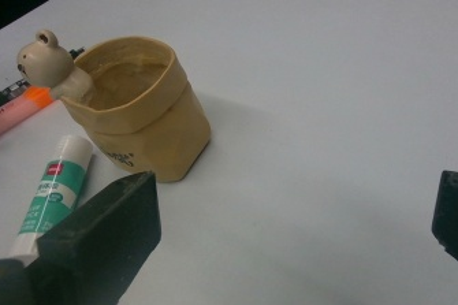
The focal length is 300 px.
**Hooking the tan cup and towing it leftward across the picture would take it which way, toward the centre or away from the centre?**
away from the centre

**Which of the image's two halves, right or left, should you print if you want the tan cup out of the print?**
right

